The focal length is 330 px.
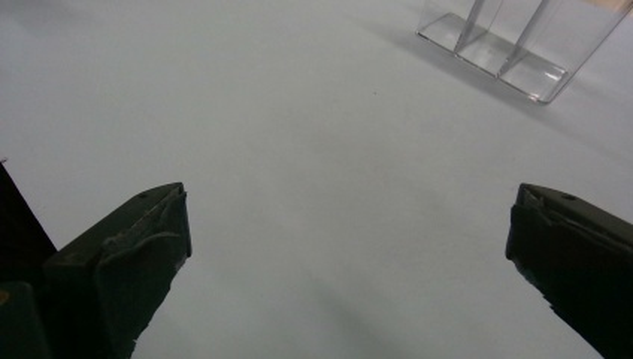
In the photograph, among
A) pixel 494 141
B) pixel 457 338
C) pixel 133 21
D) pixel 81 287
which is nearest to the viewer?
pixel 81 287

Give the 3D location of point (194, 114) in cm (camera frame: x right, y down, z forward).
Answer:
(-8.6, -4.6, 23.1)

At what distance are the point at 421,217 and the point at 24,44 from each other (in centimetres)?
34.2

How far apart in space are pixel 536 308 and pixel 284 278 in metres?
0.131

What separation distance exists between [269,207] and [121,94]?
0.487 feet

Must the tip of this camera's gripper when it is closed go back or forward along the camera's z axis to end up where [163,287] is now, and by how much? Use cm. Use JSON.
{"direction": "back", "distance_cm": 3.6}

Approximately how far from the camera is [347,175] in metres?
0.206

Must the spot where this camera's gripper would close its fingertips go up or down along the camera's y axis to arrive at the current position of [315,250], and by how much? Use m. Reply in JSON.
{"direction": "down", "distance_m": 0.033}

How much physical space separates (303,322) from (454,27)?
26.0cm

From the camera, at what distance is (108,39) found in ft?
0.906

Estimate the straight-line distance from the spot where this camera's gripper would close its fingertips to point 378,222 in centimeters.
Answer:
8.4

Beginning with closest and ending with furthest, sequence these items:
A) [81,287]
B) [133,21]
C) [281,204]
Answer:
1. [81,287]
2. [281,204]
3. [133,21]

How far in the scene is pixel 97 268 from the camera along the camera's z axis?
57mm

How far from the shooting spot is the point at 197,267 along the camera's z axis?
0.170 meters

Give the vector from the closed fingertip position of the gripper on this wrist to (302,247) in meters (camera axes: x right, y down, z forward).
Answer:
(-0.016, 0.031, 0.066)

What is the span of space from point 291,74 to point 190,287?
0.572 feet

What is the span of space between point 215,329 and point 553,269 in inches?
5.49

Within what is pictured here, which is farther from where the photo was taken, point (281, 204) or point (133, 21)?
point (133, 21)

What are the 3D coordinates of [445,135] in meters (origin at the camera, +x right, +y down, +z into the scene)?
(0.092, -0.031, 0.229)

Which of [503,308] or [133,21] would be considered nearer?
[503,308]

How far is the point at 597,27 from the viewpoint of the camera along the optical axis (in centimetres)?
20.9

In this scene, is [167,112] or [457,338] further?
[167,112]

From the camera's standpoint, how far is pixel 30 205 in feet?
0.610

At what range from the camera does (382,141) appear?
22.4cm

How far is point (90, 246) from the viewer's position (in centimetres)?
6.1

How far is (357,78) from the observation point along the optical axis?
0.259 metres

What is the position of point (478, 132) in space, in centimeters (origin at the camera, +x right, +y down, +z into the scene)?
(11.7, -3.4, 23.2)
